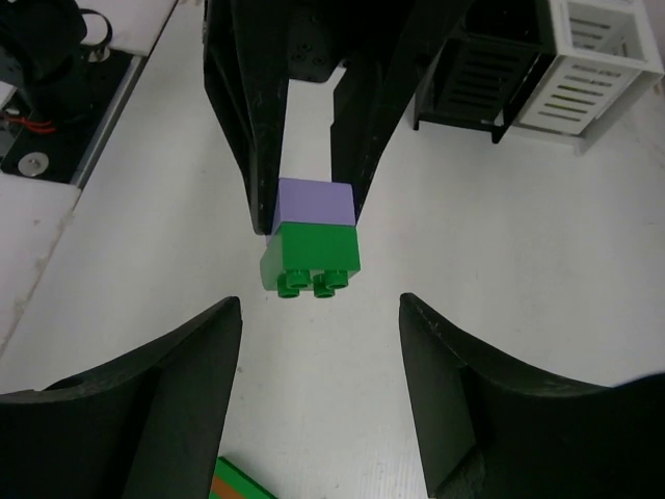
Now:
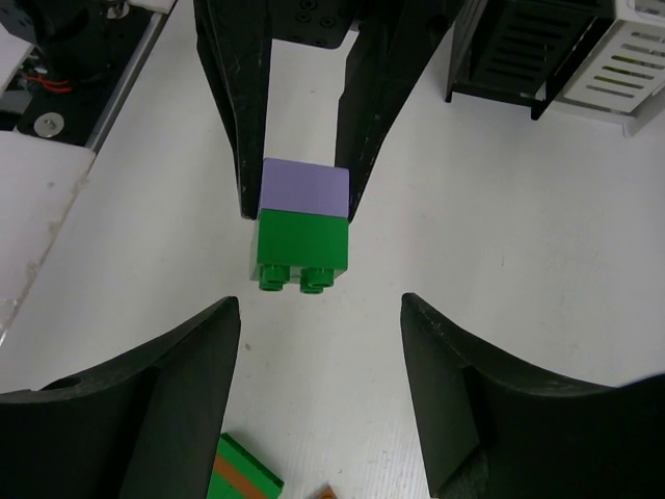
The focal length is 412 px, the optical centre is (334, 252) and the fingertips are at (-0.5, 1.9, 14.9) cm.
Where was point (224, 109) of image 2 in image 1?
[235, 139]
